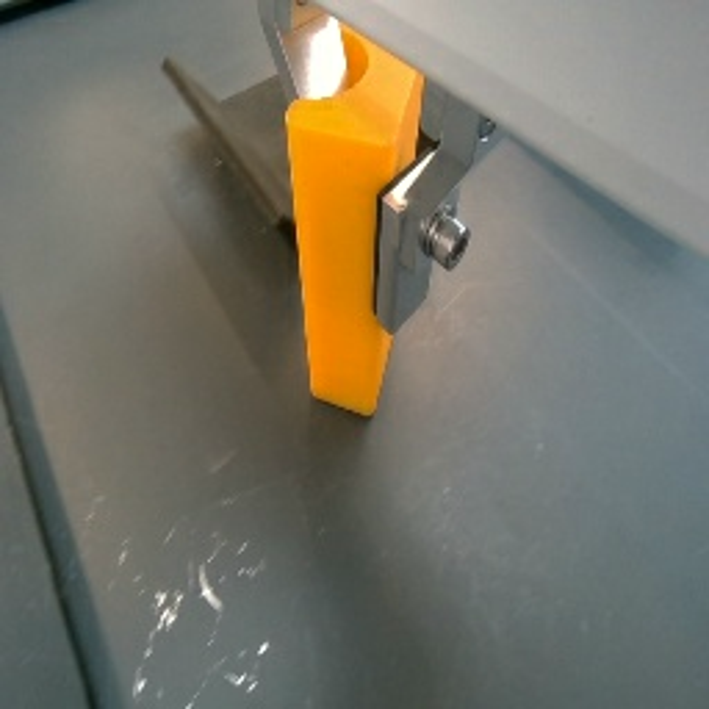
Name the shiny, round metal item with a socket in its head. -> A hex socket bolt
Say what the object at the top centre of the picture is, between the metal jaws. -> An orange block with a curved notch
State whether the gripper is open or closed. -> The gripper is closed around an object.
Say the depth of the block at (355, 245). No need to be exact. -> around 135 mm
